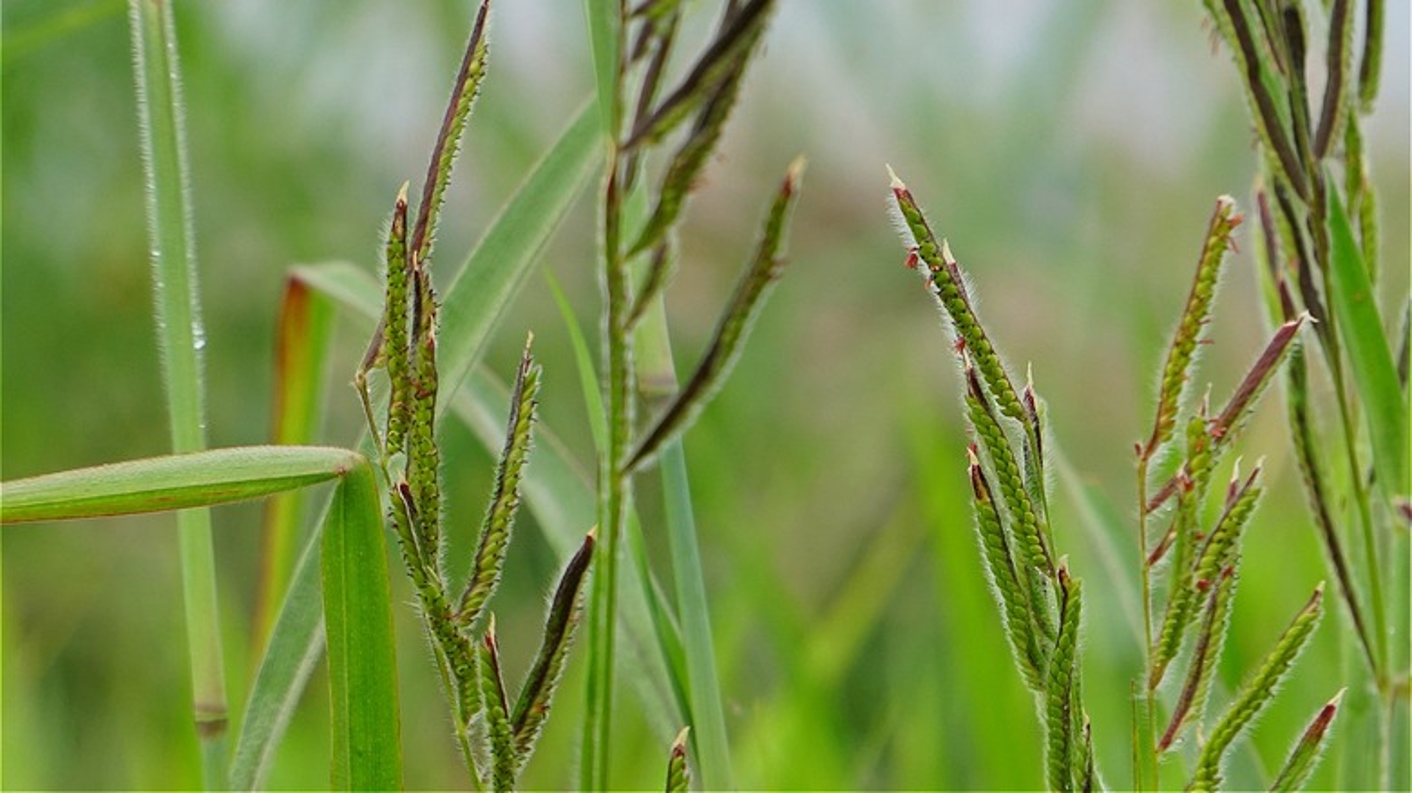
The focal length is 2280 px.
(1) how far apart the grass blade at (540, 486) and the narrow leaf blade at (1369, 352)
Solution: Somewhere around 0.142 metres.
(2) Looking at the narrow leaf blade at (1369, 352), how wide is it?
Solution: Somewhere near 0.006 metres.
(3) Please tell me the depth of the grass blade at (540, 486) as seen from the camera.
Solution: I'd say 0.402 metres.
(4) Tell me how far into the scene the narrow leaf blade at (1369, 352) sits, measured from the camera.
Solution: About 0.362 metres from the camera.
